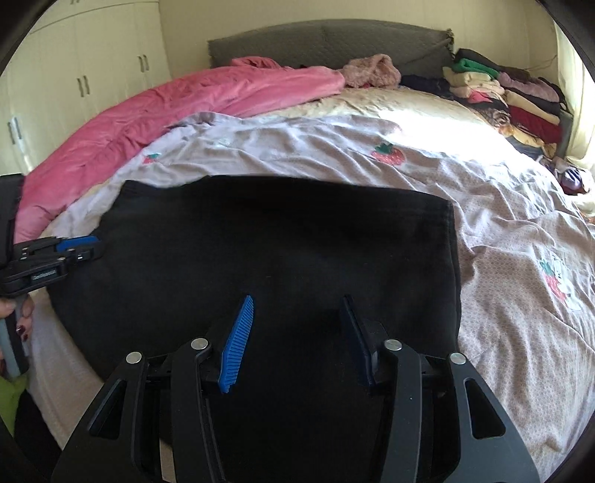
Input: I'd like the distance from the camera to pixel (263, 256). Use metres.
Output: It's 0.164 m away.
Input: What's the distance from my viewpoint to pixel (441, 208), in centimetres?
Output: Looks like 15.9 cm.
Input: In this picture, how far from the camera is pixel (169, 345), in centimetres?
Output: About 12.1 cm.
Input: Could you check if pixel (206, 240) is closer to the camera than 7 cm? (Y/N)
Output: N
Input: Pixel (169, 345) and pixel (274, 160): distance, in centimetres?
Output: Just about 28.6 cm.
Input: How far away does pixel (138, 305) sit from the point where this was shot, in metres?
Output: Around 0.141 m.
